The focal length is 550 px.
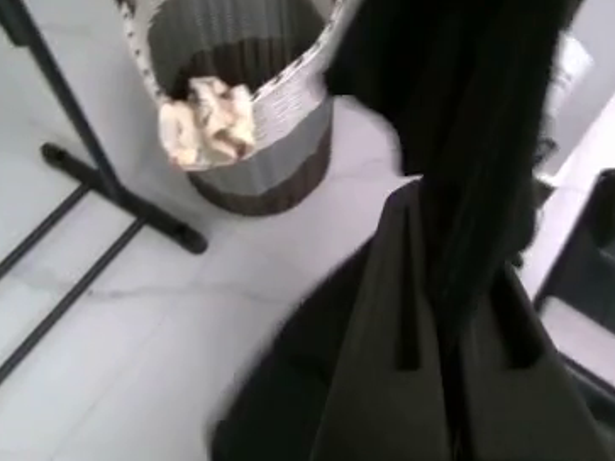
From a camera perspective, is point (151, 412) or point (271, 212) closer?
point (151, 412)

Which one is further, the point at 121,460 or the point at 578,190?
the point at 578,190

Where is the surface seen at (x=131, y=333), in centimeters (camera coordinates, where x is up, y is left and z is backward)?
(-18.8, 31.6, -106.7)

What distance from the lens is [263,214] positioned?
1.154 m

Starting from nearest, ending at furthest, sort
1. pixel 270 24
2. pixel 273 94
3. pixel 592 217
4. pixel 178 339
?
pixel 592 217 → pixel 273 94 → pixel 178 339 → pixel 270 24

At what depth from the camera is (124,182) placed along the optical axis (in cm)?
121.8

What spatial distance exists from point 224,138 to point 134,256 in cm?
51.1

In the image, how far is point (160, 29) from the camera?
40.35 inches

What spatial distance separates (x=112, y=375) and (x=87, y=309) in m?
0.139

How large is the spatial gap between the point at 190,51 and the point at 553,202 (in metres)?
0.850

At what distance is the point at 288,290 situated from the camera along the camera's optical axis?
1.106 metres

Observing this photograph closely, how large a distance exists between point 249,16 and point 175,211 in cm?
43.4

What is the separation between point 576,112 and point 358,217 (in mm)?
485

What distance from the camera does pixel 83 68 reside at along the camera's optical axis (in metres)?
1.367

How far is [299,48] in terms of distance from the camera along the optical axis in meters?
1.172

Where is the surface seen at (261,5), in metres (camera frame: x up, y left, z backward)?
(0.464, 0.091, -1.145)

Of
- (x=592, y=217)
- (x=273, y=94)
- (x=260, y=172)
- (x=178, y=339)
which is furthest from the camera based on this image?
(x=178, y=339)

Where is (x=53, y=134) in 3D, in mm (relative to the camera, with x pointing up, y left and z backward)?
(210, 546, -1273)

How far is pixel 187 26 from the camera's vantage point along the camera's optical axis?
1.098 meters

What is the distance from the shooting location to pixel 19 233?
116.0 centimetres

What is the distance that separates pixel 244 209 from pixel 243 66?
13.45 inches

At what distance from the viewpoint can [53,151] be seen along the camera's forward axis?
120.8cm
